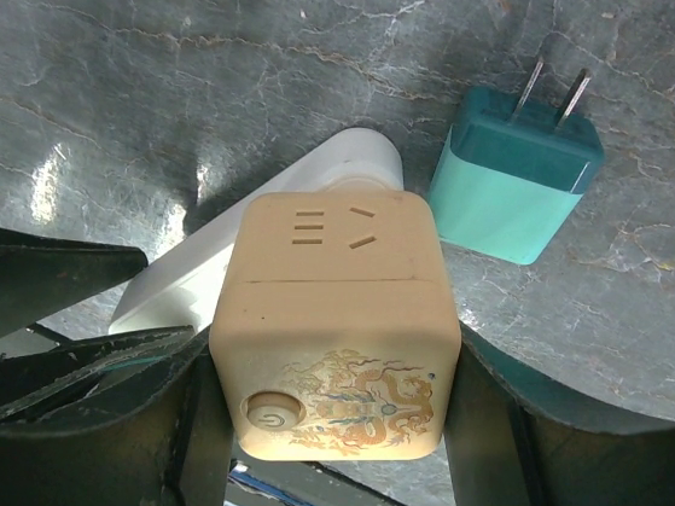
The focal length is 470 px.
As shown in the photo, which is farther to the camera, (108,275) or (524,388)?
(108,275)

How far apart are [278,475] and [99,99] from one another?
287mm

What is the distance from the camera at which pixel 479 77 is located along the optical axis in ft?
0.476

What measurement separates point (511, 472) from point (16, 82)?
0.215 m

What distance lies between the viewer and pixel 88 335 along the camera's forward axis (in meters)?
0.293

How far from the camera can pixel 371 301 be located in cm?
10.5

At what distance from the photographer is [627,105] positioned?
0.140 m

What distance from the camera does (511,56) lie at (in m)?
0.139

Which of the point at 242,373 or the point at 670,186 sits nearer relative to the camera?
the point at 242,373

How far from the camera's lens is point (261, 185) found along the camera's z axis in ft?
0.624

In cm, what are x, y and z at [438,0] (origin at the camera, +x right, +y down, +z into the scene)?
(2.9, -7.2, 13.4)

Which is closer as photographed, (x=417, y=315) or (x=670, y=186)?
(x=417, y=315)

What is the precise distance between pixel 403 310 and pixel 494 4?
0.092 metres

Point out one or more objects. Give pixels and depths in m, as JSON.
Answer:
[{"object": "beige cube plug", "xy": [336, 315], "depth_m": 0.102}, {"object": "teal charger", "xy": [511, 187], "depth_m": 0.136}]

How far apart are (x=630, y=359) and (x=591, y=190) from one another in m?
0.092

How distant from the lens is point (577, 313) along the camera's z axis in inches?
7.65

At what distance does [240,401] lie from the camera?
0.372 feet

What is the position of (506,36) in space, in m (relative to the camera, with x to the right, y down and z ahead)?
(0.049, -0.063, 0.136)
